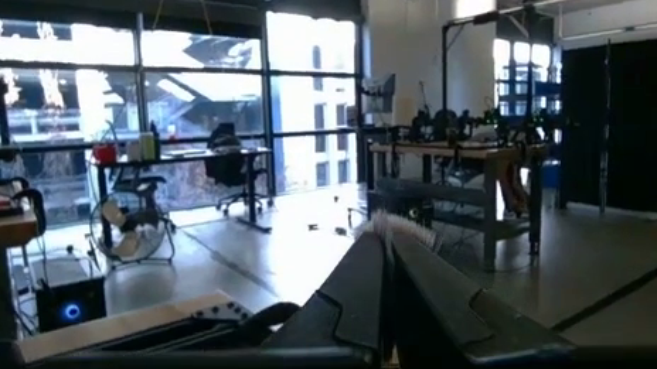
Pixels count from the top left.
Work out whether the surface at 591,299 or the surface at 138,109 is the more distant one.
surface at 138,109
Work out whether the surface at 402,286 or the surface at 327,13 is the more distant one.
surface at 327,13
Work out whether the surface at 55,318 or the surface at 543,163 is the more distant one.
surface at 543,163
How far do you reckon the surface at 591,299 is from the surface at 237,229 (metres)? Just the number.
2.85
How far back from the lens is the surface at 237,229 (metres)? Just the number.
4.19
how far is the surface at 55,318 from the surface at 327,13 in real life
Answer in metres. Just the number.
4.30
